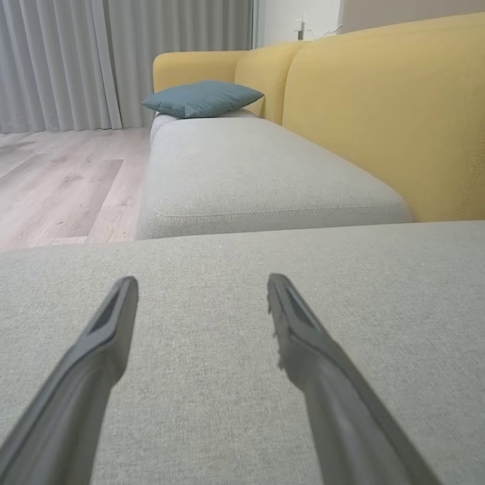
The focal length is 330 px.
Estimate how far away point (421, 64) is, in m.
0.671
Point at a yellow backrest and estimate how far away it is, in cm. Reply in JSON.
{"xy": [471, 105], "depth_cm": 55.7}
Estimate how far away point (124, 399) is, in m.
0.227
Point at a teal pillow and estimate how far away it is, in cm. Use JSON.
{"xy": [208, 98], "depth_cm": 159.2}
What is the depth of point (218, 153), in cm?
88.1
